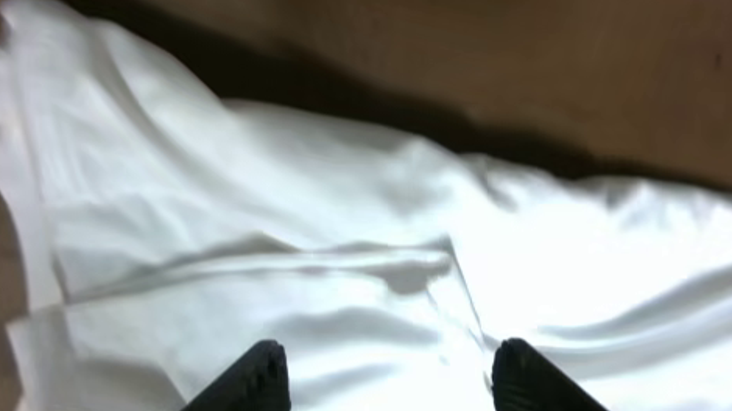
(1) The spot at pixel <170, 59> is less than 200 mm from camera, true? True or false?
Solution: True.
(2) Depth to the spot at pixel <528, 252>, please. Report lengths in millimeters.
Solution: Around 217 mm.
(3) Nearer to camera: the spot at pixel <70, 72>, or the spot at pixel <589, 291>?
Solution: The spot at pixel <70, 72>.
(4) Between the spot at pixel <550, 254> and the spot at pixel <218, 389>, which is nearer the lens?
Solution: The spot at pixel <218, 389>.
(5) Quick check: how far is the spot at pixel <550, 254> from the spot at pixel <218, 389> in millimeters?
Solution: Around 179 mm.
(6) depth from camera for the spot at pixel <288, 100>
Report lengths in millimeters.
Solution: Around 196 mm.
